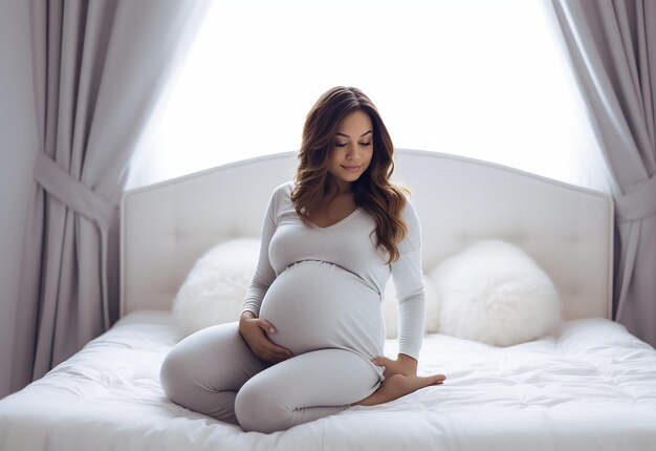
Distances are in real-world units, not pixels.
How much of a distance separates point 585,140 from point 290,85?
1.16m

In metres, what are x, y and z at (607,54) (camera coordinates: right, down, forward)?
(1.01, -0.62, 2.60)

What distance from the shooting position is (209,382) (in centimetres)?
171

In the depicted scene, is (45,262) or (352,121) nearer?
(352,121)

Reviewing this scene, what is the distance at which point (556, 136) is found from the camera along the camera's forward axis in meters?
2.83

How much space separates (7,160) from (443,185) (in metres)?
1.70

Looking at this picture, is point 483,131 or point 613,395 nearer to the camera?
point 613,395

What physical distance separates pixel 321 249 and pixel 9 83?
1.70 metres

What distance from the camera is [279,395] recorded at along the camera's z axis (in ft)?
5.08

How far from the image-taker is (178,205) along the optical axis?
2.74m

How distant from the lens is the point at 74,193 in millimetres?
2645

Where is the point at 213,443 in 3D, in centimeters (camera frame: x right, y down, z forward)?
(-24, 45, 149)

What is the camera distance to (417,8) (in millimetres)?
2799

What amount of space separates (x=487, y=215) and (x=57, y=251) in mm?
1604

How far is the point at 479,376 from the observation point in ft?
6.37

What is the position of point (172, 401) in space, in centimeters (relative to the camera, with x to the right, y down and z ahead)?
(-38, 43, 175)

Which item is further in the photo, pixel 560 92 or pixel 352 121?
pixel 560 92

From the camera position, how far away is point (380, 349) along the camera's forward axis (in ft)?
5.94

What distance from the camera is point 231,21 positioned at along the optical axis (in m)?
2.82

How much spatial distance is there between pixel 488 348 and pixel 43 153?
174 cm

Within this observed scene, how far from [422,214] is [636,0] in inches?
42.0
